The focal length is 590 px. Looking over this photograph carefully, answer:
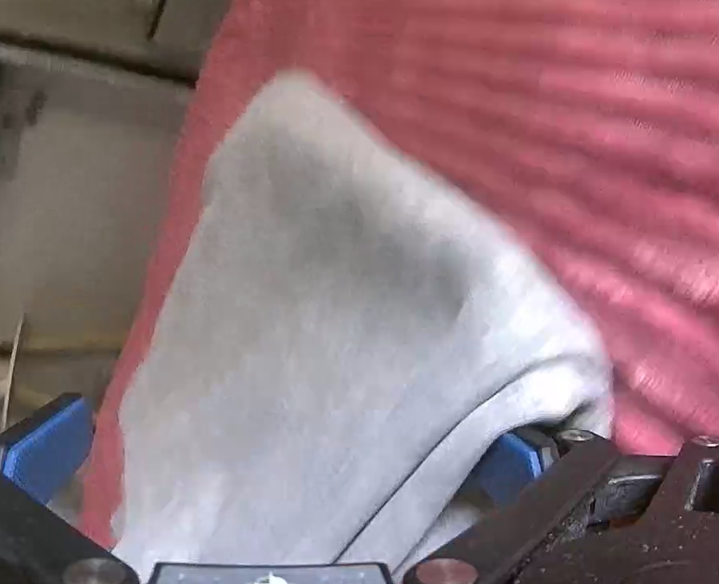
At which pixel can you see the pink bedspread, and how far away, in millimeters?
[621,38], 152 millimeters

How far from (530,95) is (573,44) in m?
0.024

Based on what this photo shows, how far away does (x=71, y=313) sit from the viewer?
2.150 meters

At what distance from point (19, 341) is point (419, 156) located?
225.1cm

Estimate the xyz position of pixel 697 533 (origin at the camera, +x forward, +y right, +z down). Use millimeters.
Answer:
(62, 44, 31)

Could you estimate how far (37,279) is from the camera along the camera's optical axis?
203.1cm

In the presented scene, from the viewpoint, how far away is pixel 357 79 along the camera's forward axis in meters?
0.302

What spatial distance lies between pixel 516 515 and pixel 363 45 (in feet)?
0.910

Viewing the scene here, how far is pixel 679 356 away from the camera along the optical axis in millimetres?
125

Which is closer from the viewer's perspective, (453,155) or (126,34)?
(453,155)

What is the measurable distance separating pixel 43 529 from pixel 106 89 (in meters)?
1.996

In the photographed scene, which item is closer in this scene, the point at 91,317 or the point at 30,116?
the point at 30,116

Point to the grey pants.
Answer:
(327, 295)

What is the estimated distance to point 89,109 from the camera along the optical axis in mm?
1770

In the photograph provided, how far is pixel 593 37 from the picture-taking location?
162mm

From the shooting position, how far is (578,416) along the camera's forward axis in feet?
0.412

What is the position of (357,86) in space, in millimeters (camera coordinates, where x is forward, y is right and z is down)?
(301, 1, -108)

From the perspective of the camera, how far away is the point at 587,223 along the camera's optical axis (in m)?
0.163

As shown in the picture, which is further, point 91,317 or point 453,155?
point 91,317
